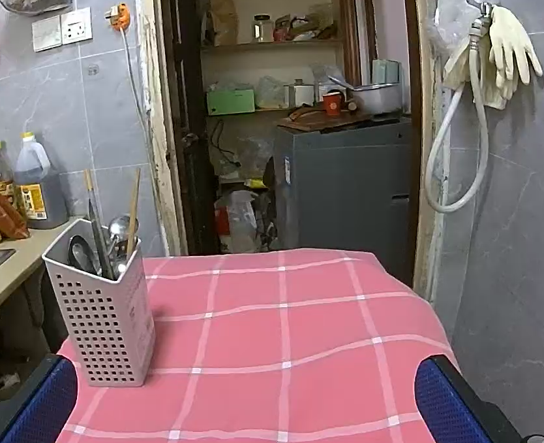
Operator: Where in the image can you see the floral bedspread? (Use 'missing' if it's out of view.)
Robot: missing
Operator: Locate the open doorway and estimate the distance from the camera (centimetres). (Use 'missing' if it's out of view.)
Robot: <278, 65>, 212.2 cm
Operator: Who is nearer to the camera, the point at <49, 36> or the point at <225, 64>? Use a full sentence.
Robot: Measured from the camera, the closer of the point at <49, 36> and the point at <225, 64> is the point at <49, 36>.
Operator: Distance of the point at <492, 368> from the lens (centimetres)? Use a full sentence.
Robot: The point at <492, 368> appears at a camera distance of 88.0 cm.
